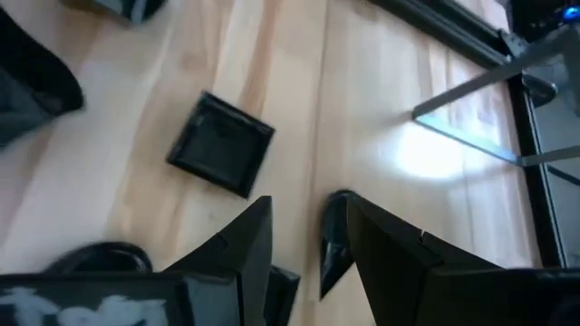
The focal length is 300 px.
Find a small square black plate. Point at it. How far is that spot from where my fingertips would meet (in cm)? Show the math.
Where the fingertips would meet: at (317, 213), depth ≈ 10.9 cm
Small square black plate: at (218, 152), depth ≈ 21.2 cm
Forward = object depth − fingertip depth = 21.2 − 10.9 = 10.3 cm
Right of the fingertips ≈ -6.1 cm
Down from the fingertips ≈ -2.6 cm
Distance = √(forward² + right² + down²) = √(10.3² + (-6.1)² + (-2.6)²) = 12.2 cm
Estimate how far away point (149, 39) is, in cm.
22.4
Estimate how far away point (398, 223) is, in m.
0.082
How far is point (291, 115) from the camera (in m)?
0.264
